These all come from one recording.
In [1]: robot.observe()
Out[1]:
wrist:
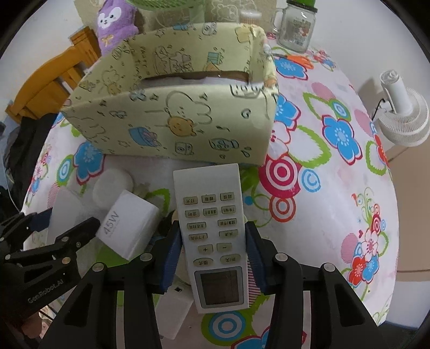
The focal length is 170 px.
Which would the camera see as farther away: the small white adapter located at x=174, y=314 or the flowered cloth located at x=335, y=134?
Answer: flowered cloth
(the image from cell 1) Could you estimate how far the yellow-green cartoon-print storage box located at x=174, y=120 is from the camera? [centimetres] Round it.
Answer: 11
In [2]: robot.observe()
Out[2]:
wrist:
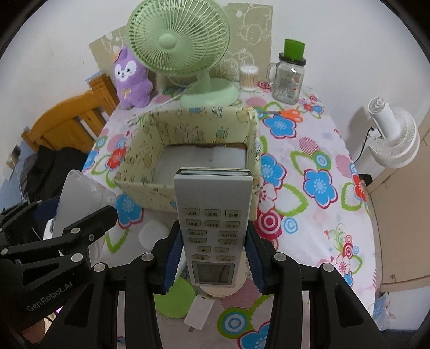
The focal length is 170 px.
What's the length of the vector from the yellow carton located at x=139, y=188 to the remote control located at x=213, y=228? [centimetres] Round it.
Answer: 14
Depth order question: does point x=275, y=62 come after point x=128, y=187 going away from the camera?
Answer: Yes.
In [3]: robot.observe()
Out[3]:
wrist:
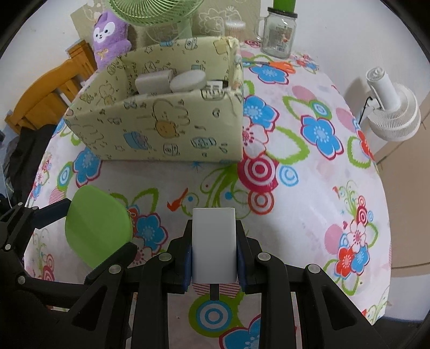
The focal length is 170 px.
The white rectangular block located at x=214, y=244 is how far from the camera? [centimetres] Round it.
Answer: 9
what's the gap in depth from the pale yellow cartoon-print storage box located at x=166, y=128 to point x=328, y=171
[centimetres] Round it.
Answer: 5
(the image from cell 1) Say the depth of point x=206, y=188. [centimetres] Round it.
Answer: 10
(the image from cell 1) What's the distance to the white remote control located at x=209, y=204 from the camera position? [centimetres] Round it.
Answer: 10
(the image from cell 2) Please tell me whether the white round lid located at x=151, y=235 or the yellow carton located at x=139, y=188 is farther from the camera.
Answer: white round lid
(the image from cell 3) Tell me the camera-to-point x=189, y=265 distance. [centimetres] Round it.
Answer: 8
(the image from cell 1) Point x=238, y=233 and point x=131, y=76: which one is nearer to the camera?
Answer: point x=238, y=233
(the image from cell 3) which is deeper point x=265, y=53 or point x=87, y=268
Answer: point x=265, y=53
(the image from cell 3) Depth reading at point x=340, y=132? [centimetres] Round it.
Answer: 21
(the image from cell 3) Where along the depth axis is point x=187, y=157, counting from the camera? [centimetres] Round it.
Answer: 18
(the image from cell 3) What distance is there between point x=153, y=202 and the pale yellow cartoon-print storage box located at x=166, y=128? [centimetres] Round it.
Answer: 9
